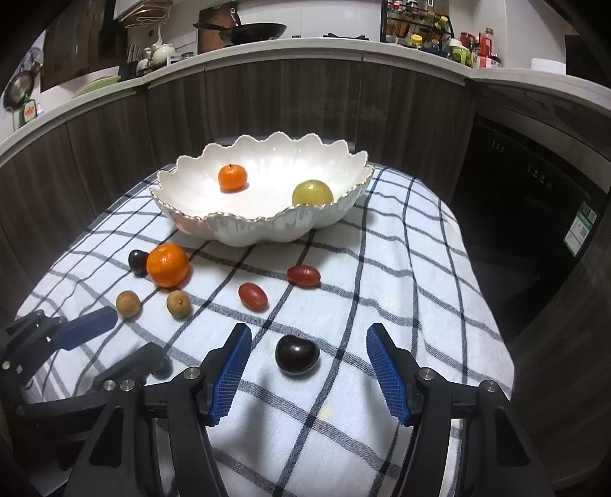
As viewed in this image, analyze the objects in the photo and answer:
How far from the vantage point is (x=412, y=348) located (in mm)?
148

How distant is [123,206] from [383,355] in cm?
46.1

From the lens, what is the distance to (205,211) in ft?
0.961

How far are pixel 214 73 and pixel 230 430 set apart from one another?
1.019 metres

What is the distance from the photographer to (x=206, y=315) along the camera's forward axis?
18.2 centimetres

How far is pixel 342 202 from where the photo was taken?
8.26 inches

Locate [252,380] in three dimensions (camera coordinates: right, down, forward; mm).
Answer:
(-39, 80, 144)

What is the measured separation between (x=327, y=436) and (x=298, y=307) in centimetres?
10.5

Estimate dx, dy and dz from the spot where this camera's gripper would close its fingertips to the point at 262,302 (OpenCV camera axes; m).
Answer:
(-0.039, -0.005, 0.055)

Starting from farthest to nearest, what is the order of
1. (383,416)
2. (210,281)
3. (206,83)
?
1. (206,83)
2. (210,281)
3. (383,416)

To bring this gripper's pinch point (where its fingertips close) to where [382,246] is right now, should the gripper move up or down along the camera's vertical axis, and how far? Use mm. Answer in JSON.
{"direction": "up", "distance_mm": 56}

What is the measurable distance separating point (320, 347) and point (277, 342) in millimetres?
32

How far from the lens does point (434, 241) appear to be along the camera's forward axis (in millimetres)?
255

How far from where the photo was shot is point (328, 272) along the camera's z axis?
22.0 cm

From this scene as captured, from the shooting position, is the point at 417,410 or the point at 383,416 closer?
the point at 417,410

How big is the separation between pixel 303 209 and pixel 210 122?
2.923ft

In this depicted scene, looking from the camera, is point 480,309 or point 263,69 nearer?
point 480,309

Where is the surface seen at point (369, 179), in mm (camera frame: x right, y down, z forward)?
(66, -92, 241)

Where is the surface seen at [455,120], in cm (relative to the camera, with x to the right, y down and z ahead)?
(50.3, -49.2, 58.0)

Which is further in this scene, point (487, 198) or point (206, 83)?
point (206, 83)

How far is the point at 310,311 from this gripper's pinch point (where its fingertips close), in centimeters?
6.0

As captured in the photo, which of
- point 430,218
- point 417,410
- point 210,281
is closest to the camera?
point 417,410

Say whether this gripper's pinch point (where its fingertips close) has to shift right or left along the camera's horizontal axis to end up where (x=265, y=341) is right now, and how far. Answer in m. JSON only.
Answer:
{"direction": "left", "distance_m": 0.034}

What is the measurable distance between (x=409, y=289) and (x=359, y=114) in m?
0.718

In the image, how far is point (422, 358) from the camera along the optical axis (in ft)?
0.457

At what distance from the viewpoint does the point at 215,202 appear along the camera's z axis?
0.310m

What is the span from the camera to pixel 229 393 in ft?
0.249
